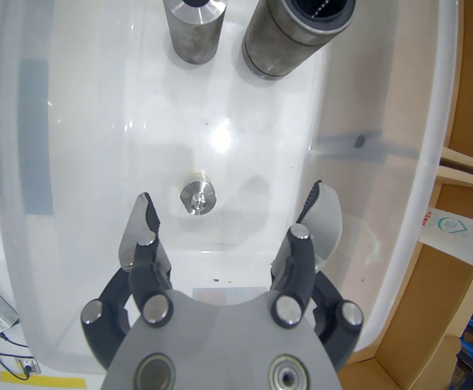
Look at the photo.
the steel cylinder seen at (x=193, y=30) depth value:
103 millimeters.
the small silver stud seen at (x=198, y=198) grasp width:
23 millimeters.
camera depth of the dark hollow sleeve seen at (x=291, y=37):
95 millimeters.
